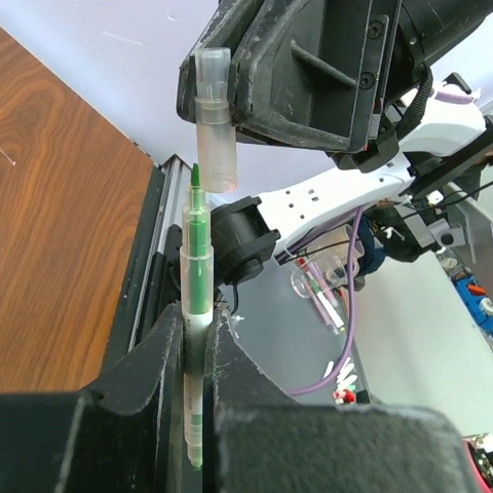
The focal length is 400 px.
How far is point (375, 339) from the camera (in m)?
2.619
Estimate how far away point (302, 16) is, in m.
0.116
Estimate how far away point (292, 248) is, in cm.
82.0
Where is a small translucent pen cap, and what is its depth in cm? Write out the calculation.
Pixel: (217, 136)
Endpoints: (212, 48), (219, 193)
Size in pixels = √((219 − 212)² + (193 − 48)²) = 145 px
Actual size ≈ 3.4 cm
Depth = focal length × actual size ÷ size in pixels = 400 × 3.4 ÷ 145 = 9.4 cm
